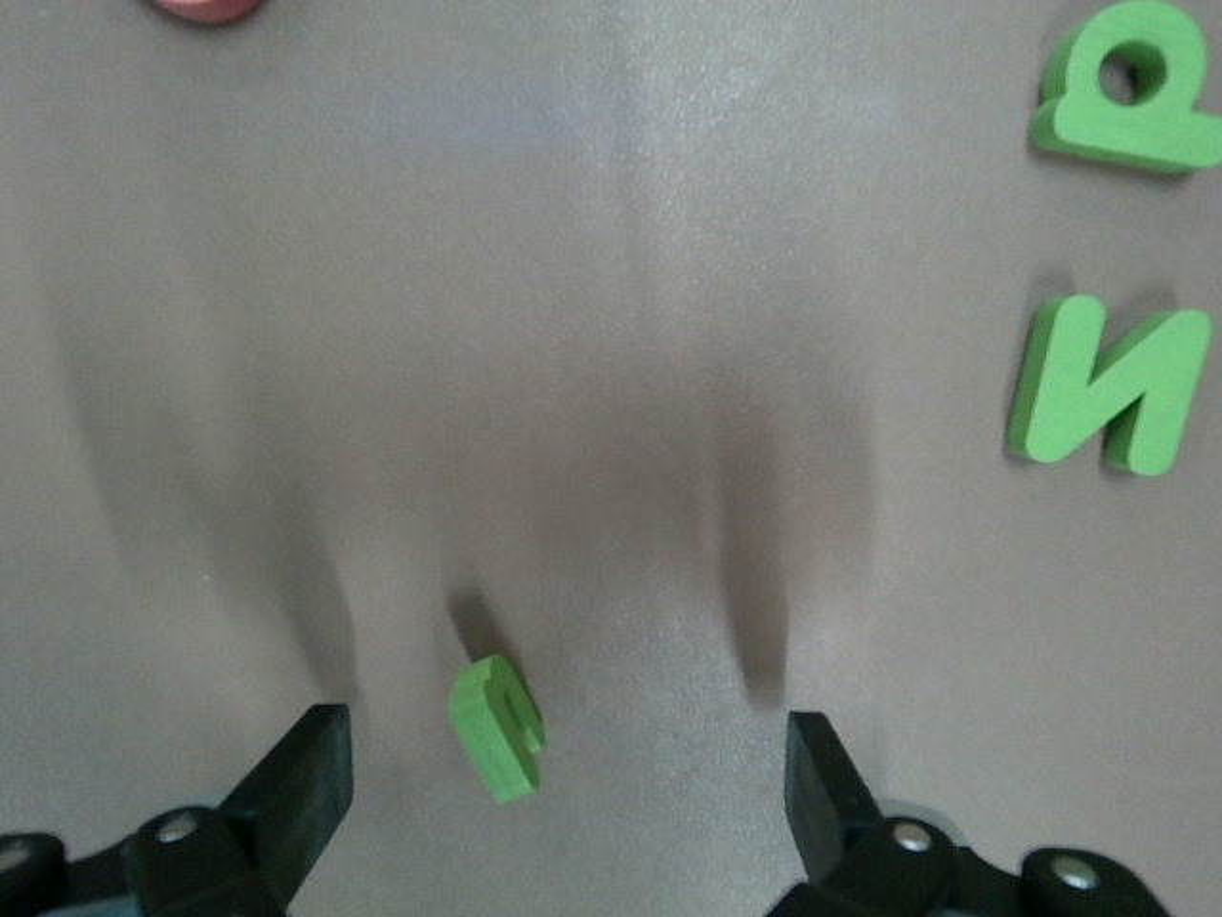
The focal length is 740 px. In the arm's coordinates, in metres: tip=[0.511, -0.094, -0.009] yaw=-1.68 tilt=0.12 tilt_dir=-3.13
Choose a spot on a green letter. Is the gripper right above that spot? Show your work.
Green letter: pixel (493, 715)
Where the gripper would land: (570, 746)
Offset right in the picture ≈ -0.012 m
Offset up in the picture ≈ 0.022 m
Picture right, in the arm's axes = (cos(yaw), sin(yaw)) = (cos(-1.68), sin(-1.68)) = (-0.109, -0.994)
Picture up, in the arm's axes = (-sin(yaw), cos(yaw)) = (0.994, -0.109)
Move = offset right · picture right + offset up · picture up = -0.012 · (-0.109, -0.994) + 0.022 · (0.994, -0.109) = (0.023, 0.010) m
New position = tip + move = (0.511, -0.094) + (0.023, 0.010) = (0.534, -0.084) m
Distance to move = √(0.023² + 0.010²) = 0.025 m
Lined up (within 0.02 m)? 0.025 ≥ 0.02, so no
